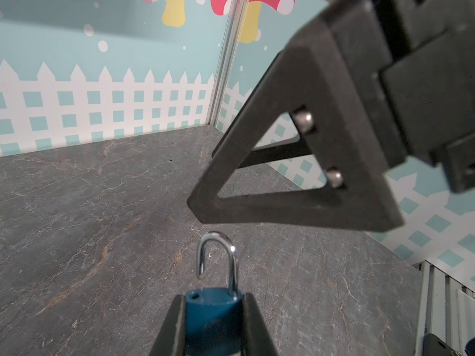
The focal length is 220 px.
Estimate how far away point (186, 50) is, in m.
0.633
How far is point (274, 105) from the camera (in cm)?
6.8
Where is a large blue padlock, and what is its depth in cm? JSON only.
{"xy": [214, 317], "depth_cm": 8.6}
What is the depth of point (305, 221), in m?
0.086
